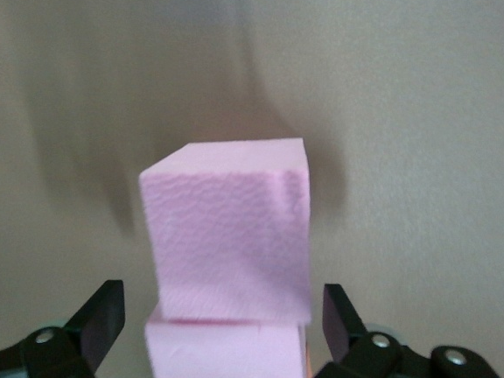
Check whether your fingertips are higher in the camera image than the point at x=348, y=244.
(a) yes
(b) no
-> b
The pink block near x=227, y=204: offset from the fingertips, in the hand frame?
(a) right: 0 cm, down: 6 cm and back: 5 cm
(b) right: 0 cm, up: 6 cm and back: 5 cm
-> b
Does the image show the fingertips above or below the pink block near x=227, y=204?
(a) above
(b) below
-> b
